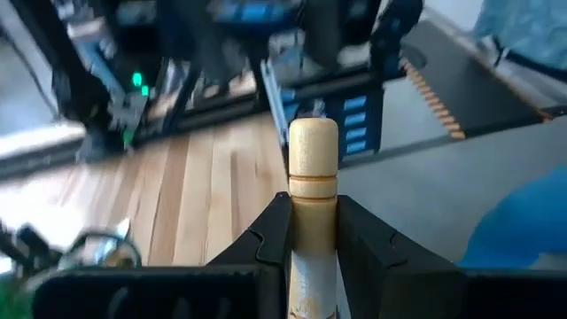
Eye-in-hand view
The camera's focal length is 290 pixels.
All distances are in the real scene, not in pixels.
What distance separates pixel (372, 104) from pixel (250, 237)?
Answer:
23.3 inches.
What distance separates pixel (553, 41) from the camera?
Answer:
61.7 inches.
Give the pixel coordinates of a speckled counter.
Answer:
I can't see the speckled counter here.
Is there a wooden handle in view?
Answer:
Yes.
